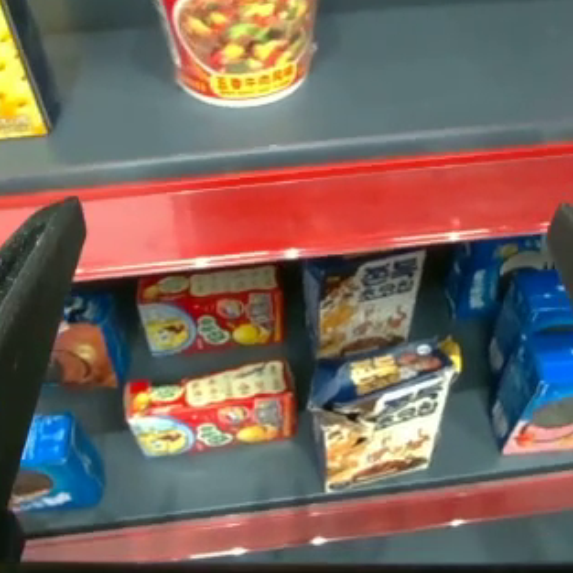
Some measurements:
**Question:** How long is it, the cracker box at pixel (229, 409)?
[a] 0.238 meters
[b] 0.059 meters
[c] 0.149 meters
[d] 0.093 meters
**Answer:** c

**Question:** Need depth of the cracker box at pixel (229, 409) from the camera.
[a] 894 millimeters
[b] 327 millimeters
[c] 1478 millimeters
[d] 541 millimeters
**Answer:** d

